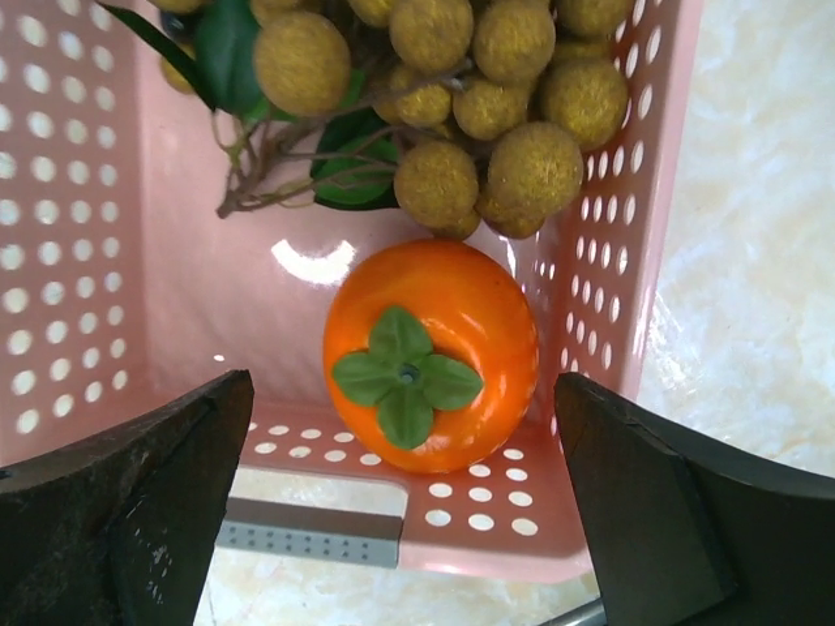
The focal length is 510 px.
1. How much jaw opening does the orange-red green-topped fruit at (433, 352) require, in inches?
For the orange-red green-topped fruit at (433, 352), the width is 3.0 inches.
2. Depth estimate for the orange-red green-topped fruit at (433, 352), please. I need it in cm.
The orange-red green-topped fruit at (433, 352) appears at a camera distance of 17.1 centimeters.
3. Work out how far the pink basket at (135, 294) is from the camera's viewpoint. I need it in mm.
The pink basket at (135, 294) lies at roughly 231 millimeters from the camera.
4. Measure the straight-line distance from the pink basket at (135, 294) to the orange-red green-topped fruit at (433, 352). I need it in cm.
Measured point to point, the pink basket at (135, 294) and the orange-red green-topped fruit at (433, 352) are 14.9 centimeters apart.
